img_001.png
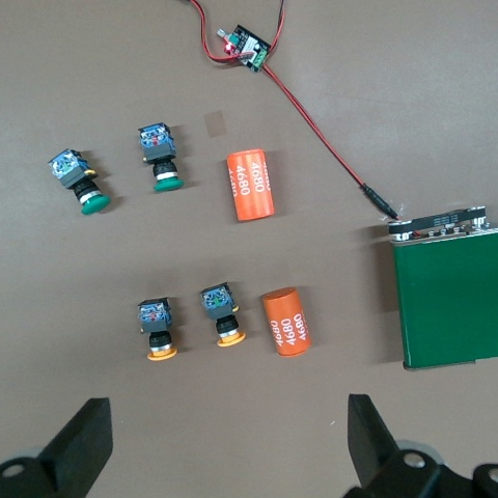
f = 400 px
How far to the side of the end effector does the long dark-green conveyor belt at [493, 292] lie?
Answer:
From here, 27.9 cm to the right.
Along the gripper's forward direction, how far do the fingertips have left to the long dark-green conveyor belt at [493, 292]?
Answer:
Roughly 29.3 cm.
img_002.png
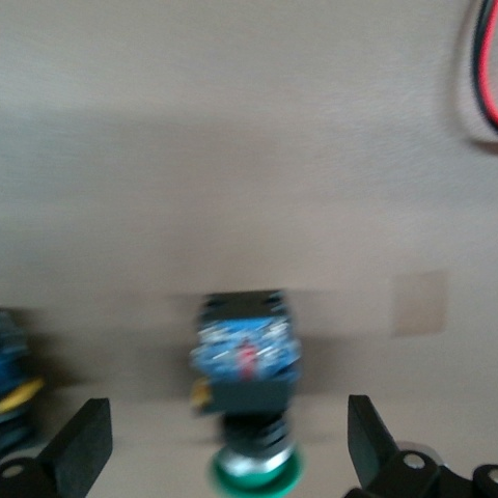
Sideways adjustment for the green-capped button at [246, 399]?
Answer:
That's 0.6 cm to the right.
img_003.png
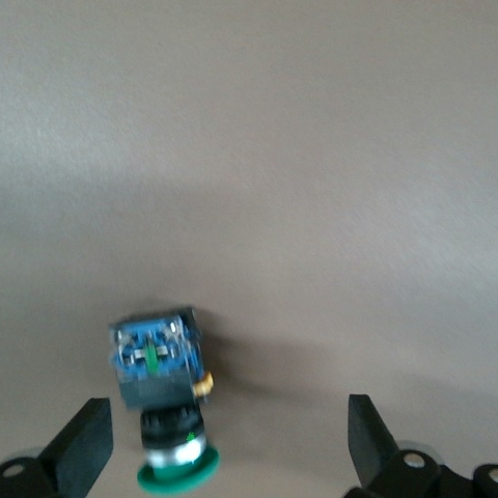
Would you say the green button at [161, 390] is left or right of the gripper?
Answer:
That's left.
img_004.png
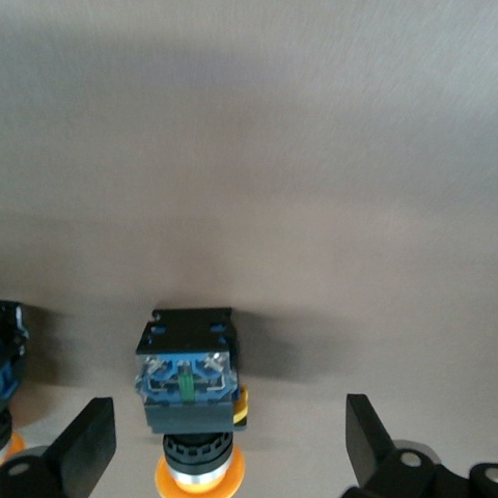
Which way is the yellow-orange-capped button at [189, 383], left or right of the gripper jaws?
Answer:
Should be left.
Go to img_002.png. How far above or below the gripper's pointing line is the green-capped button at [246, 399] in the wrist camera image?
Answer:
Approximately 0.8 cm up.
